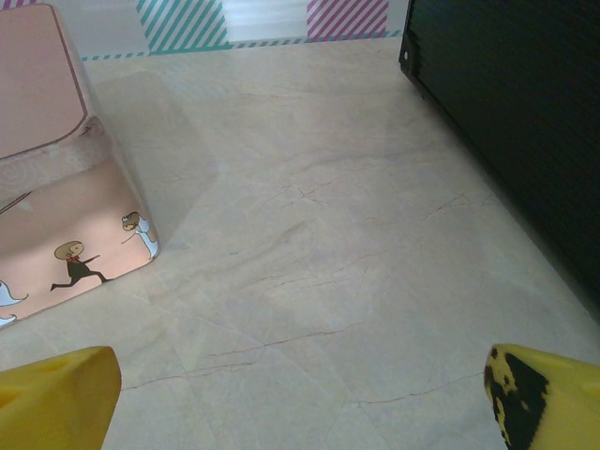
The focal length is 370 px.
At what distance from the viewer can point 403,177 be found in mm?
241

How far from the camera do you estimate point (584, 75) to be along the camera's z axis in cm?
14.7

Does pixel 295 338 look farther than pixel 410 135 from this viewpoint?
No

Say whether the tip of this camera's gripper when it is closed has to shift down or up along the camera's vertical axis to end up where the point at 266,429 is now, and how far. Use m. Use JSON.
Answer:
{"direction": "down", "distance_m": 0.048}

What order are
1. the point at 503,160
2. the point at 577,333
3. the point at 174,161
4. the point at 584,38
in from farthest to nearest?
the point at 174,161 → the point at 503,160 → the point at 577,333 → the point at 584,38

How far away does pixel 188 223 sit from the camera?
224mm

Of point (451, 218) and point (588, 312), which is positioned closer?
point (588, 312)

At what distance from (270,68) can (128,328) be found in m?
0.267

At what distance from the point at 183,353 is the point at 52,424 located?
4.03 inches

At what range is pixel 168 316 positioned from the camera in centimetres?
18.4

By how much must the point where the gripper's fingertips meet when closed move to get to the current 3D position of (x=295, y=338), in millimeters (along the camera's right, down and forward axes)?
(-1, 18, 81)

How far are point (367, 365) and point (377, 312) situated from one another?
1.06 inches

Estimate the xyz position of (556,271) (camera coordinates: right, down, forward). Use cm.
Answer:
(13.6, 2.3, 19.0)

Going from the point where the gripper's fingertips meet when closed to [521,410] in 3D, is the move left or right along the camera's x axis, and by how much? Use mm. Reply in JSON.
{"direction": "right", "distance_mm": 48}

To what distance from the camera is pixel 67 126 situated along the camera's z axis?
0.146 m

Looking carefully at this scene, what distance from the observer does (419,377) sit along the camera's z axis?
0.523ft

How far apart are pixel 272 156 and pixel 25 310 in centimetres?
17.0

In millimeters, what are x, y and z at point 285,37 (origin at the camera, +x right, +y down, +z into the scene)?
(-11, -210, 406)

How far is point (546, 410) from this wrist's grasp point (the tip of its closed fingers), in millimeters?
52

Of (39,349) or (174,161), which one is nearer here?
(39,349)

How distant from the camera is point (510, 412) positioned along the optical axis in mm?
85

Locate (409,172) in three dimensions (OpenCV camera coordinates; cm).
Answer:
(7.5, -3.6, 24.4)

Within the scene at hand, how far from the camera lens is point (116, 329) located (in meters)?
0.181

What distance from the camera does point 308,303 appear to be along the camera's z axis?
18.5 centimetres

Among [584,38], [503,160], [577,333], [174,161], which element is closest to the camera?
[584,38]

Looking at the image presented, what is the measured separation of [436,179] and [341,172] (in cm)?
6.1

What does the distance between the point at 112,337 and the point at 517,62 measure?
9.49 inches
